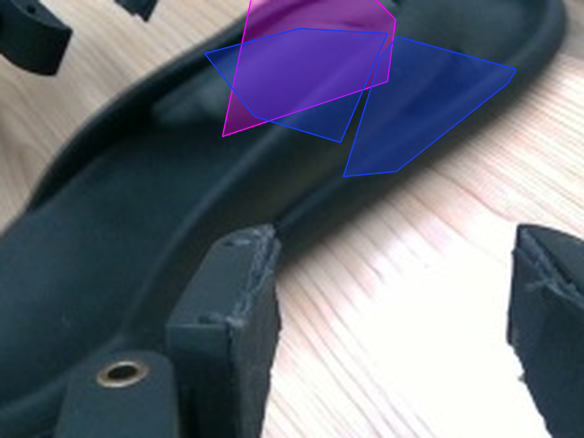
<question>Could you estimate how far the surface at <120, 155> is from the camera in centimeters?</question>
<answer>24.0 cm</answer>
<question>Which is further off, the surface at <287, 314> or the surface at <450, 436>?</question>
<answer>The surface at <287, 314></answer>
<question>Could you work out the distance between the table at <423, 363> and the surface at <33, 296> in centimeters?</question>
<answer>13.5 cm</answer>
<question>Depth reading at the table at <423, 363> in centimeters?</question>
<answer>17.9 cm</answer>
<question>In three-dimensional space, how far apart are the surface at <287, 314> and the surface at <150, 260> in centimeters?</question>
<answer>5.0 cm</answer>
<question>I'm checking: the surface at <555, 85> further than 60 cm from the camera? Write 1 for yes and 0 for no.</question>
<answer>0</answer>
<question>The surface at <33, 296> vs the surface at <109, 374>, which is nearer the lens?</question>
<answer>The surface at <109, 374></answer>
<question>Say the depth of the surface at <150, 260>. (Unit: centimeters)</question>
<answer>19.8 cm</answer>
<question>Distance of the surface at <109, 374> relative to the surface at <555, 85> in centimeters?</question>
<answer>21.8 cm</answer>
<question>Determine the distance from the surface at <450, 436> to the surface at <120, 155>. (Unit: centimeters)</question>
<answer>16.2 cm</answer>
